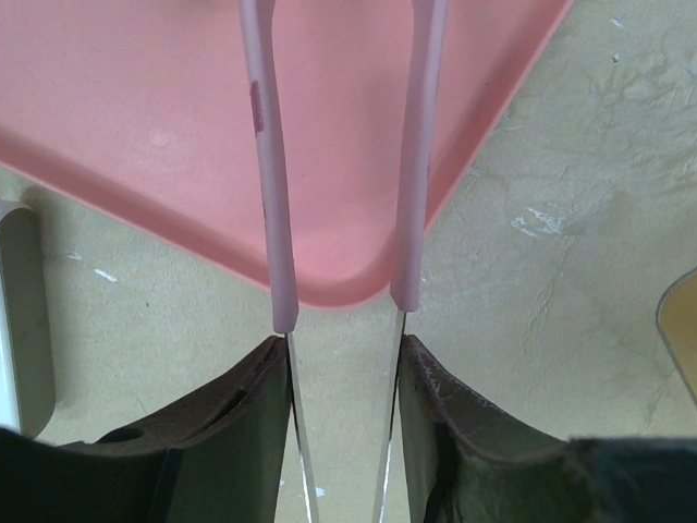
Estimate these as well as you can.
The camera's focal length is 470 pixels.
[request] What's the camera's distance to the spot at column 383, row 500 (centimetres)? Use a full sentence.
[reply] The scene depth at the spot at column 383, row 500 is 26 centimeters.
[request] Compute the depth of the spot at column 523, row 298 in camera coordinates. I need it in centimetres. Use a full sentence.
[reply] Measured from the camera, the spot at column 523, row 298 is 22 centimeters away.
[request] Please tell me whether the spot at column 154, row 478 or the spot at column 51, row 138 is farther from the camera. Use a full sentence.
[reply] When the spot at column 154, row 478 and the spot at column 51, row 138 are compared by camera distance, the farther is the spot at column 51, row 138.
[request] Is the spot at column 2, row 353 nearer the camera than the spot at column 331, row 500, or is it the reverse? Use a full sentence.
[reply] Of the spot at column 2, row 353 and the spot at column 331, row 500, the one in front from the camera's view is the spot at column 2, row 353.
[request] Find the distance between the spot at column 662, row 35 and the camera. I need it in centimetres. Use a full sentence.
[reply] By my estimate, the spot at column 662, row 35 is 18 centimeters from the camera.
